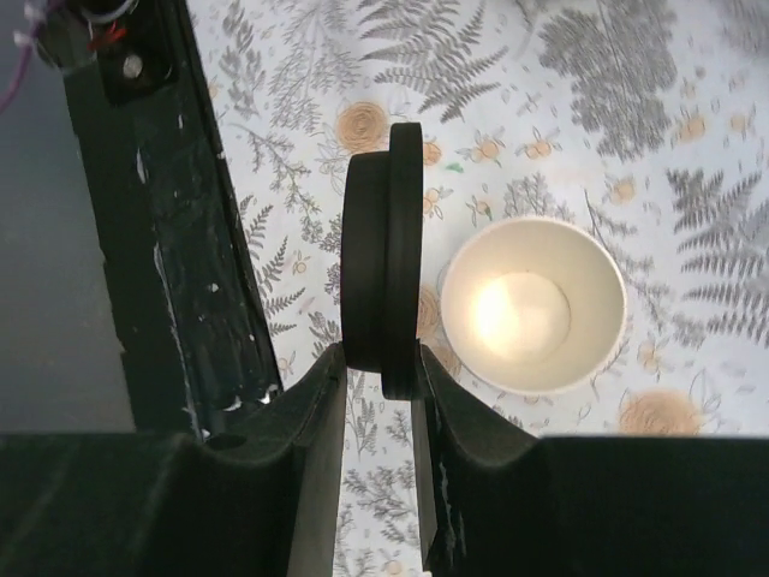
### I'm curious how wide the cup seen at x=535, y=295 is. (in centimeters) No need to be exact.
9

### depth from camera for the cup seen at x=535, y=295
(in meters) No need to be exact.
0.31

